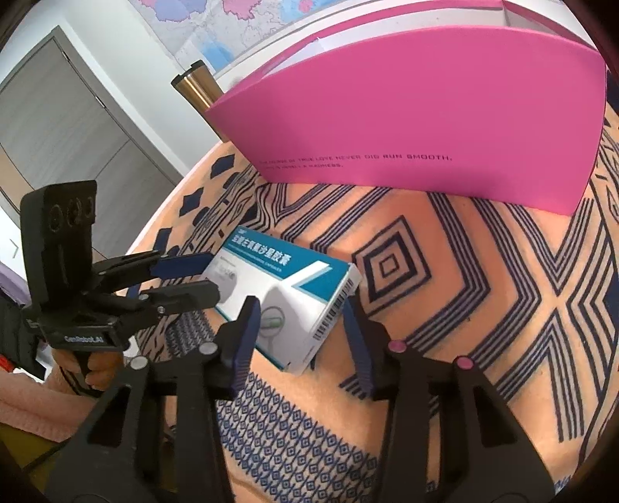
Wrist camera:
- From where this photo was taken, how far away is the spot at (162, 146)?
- 1150 millimeters
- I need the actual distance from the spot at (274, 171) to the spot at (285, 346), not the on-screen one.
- 168 millimeters
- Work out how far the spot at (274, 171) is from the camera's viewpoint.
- 227 millimeters
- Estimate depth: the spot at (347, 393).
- 97 millimeters
